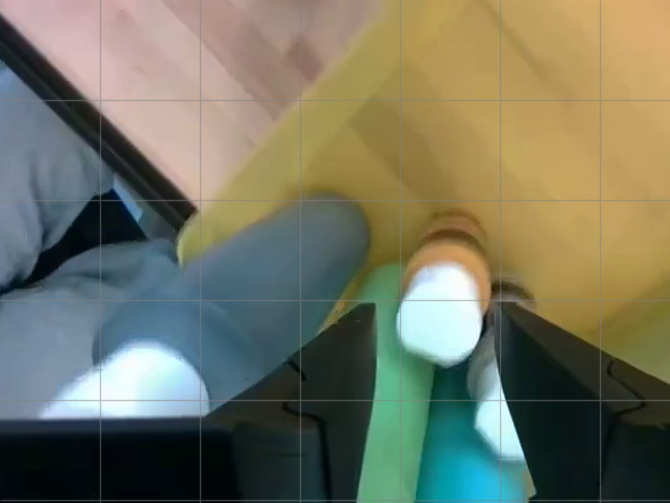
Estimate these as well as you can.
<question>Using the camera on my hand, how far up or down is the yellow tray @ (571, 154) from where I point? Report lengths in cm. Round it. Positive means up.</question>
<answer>2</answer>
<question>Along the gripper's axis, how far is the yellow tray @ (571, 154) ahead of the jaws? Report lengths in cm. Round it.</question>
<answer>12</answer>
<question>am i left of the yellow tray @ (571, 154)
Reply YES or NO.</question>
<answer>YES</answer>
